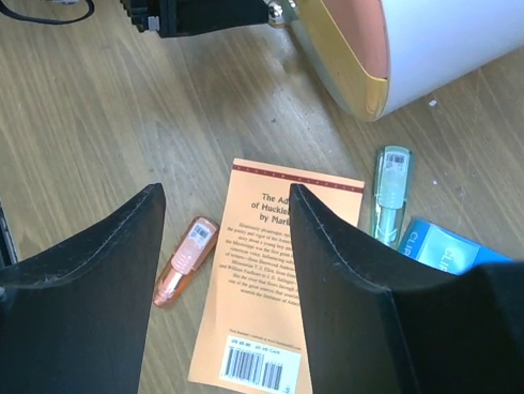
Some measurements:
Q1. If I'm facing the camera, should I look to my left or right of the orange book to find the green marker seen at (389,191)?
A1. left

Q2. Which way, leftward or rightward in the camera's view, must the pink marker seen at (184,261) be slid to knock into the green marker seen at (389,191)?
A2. rightward

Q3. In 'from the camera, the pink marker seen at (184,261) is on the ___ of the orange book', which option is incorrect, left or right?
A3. right

